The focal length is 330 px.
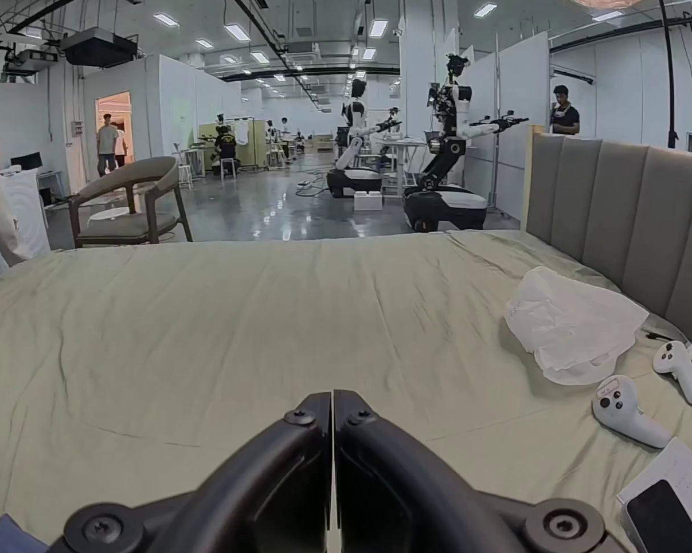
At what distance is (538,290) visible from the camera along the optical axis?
50.0cm

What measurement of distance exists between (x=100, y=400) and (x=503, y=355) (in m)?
0.62

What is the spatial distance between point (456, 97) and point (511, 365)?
234.4 cm

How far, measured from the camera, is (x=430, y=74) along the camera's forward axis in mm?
4998

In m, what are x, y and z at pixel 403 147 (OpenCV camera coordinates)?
(0.736, -1.610, 3.837)

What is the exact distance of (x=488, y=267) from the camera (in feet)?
2.57

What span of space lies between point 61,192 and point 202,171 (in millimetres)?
3447

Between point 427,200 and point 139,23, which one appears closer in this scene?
point 427,200

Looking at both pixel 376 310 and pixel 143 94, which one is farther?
pixel 143 94

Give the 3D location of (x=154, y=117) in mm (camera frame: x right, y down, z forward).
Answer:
(-4040, -3300, 5526)

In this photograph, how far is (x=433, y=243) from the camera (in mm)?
963

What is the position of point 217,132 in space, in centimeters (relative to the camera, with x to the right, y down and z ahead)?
(-288.4, -318.3, 642.4)

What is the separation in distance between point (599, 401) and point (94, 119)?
863.1 centimetres

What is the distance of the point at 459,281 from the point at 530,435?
43.5 centimetres

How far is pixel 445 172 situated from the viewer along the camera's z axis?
2.55 metres

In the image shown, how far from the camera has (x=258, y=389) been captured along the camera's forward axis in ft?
1.39

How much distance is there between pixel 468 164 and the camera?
12.825ft

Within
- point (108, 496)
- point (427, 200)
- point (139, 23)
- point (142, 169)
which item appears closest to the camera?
point (108, 496)

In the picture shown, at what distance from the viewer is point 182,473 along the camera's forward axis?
0.950 feet

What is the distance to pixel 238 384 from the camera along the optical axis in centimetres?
43.0

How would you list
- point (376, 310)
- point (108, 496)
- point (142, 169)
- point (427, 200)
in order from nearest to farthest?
point (108, 496)
point (376, 310)
point (142, 169)
point (427, 200)

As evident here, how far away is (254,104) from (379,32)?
10.876 feet
